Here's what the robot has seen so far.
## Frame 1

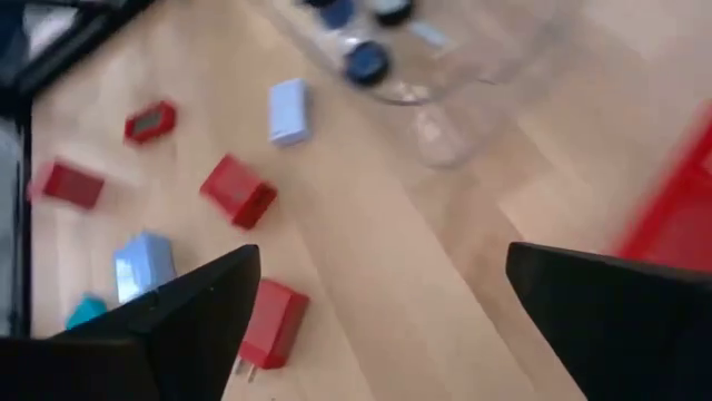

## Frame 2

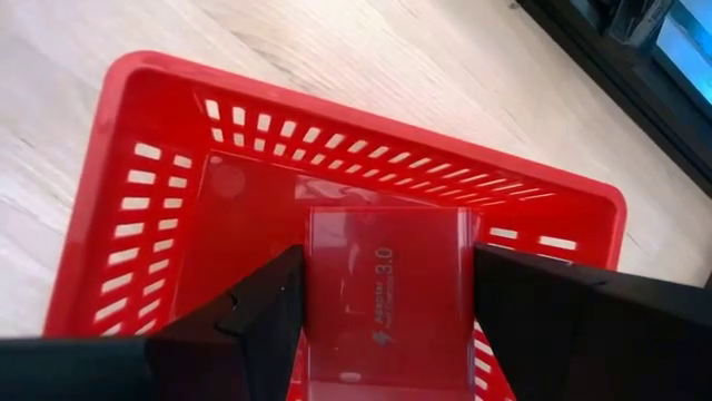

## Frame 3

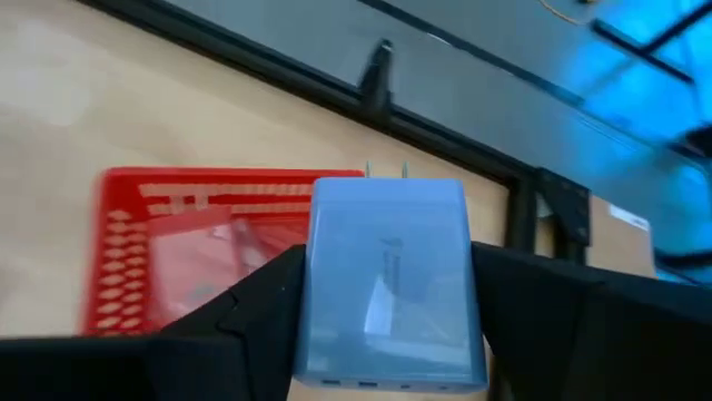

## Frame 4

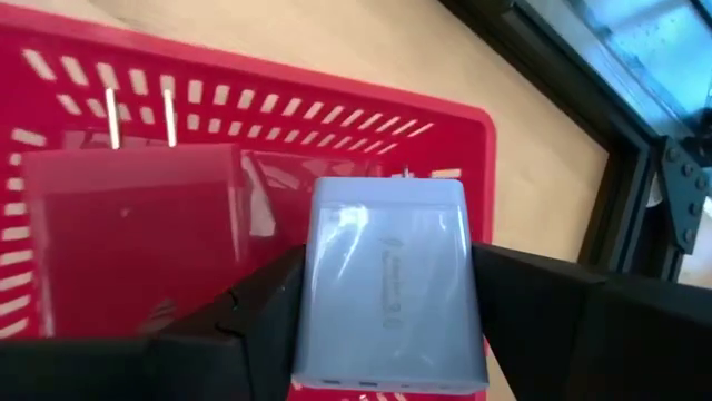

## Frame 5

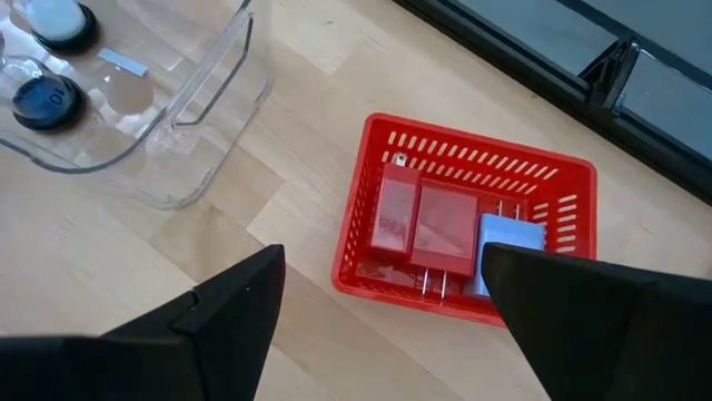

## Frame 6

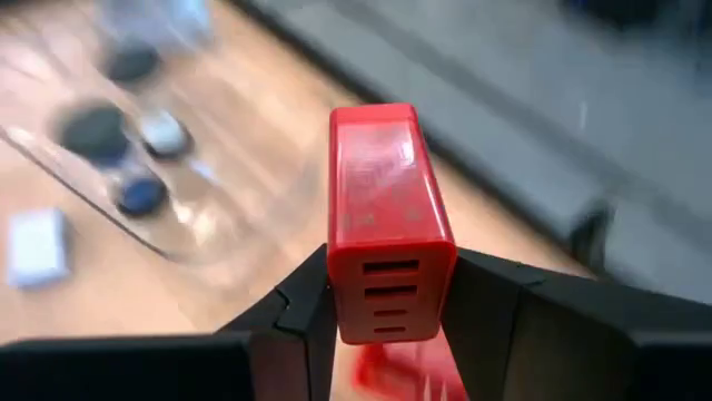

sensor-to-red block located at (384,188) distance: 9 cm.
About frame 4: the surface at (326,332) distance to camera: 8 cm.
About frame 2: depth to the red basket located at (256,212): 14 cm.
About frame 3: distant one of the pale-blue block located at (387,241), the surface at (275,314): The pale-blue block located at (387,241).
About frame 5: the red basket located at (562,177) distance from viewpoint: 24 cm.
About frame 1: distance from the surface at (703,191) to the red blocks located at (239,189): 32 cm.
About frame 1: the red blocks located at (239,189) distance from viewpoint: 31 cm.
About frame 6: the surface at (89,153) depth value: 25 cm.
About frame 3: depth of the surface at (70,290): 21 cm.
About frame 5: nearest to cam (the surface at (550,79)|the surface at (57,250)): The surface at (57,250).
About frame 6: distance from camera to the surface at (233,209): 35 cm.
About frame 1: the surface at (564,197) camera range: 24 cm.
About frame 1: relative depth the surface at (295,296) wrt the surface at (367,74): -5 cm.
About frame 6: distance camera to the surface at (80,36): 45 cm.
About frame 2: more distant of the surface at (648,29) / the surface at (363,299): The surface at (648,29).
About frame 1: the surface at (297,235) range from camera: 30 cm.
